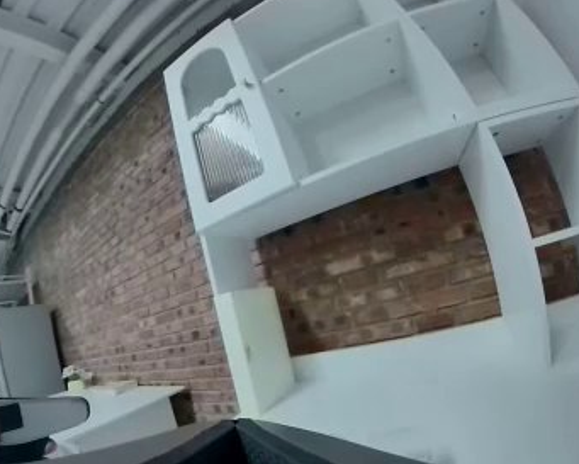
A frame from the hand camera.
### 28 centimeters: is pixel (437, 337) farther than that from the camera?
Yes.

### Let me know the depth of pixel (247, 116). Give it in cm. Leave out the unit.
64.8

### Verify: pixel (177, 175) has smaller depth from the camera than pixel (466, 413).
No.

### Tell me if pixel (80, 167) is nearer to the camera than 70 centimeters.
No.

